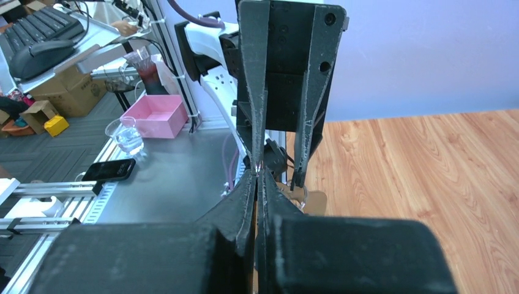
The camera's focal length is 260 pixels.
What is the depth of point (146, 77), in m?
0.954
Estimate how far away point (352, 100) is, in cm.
78.7
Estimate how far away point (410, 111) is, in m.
0.799
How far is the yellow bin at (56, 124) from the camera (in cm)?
230.1
